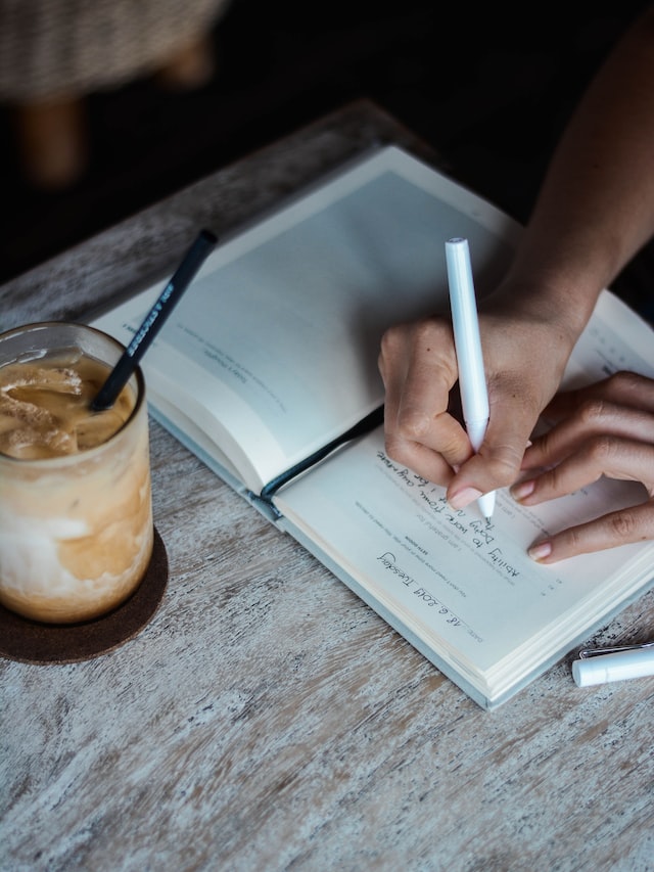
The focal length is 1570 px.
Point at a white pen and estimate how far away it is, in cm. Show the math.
Position in the image: (468, 351)
Endpoints: (456, 238), (488, 518)
Size in the image = sqrt((488 - 456)^2 + (518 - 238)^2) = 282 px
True size: about 13.7 cm
Distance from the camera = focal length * true size / size in the image = 1570 * 13.7 / 282 = 76.3 cm
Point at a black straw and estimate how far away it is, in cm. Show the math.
Position in the image: (154, 320)
Endpoints: (95, 410), (209, 232)
Size in the image = sqrt((209 - 95)^2 + (410 - 232)^2) = 211 px
True size: about 9.2 cm
Distance from the camera = focal length * true size / size in the image = 1570 * 9.2 / 211 = 68.5 cm
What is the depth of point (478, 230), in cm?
92.7
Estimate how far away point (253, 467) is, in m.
0.794
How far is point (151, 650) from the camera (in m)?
0.757
